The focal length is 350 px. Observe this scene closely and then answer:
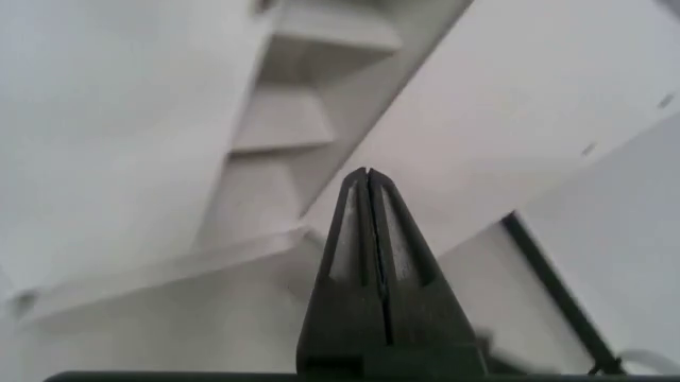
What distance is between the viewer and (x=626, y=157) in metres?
0.927

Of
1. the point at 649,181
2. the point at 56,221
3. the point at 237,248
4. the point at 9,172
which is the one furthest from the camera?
the point at 649,181

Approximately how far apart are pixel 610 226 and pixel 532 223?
0.221 metres

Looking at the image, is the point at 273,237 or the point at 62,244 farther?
the point at 273,237

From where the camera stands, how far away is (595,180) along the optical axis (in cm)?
99.8

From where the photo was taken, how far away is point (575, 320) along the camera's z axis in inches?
45.29

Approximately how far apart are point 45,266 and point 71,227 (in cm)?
5.5

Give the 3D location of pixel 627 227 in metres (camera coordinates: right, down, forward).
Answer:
(0.827, 0.096, 0.967)

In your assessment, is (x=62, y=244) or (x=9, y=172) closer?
(x=9, y=172)

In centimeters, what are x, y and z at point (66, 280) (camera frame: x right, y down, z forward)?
(-26.0, 8.3, 32.3)

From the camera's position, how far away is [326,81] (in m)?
0.455

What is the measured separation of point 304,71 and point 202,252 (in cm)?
28.2

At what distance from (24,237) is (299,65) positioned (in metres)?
0.367

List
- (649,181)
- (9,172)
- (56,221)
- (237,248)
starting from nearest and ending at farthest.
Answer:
1. (9,172)
2. (56,221)
3. (237,248)
4. (649,181)

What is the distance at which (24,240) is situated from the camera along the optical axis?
25.8 centimetres

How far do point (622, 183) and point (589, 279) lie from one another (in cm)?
33.2

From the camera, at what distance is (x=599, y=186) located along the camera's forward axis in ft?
3.257

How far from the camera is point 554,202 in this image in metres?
1.103

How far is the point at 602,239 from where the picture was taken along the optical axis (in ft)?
3.351

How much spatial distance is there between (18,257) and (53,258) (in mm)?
24

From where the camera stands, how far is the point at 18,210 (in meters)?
0.235

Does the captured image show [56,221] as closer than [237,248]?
Yes

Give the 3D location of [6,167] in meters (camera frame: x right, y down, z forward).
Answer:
(-0.204, -0.017, 0.208)
